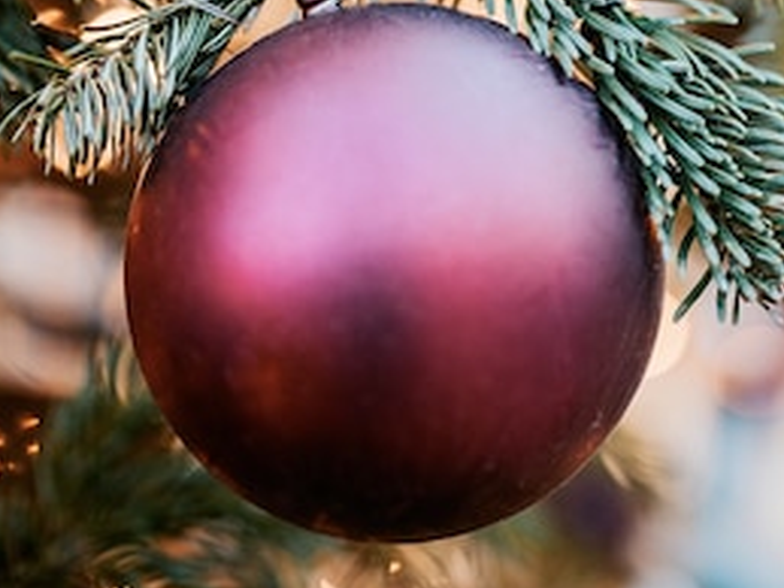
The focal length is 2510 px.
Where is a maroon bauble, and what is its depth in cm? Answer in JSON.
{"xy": [392, 271], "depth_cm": 36.4}
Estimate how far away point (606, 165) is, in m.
0.379
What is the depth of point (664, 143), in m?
0.390
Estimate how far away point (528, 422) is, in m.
0.372
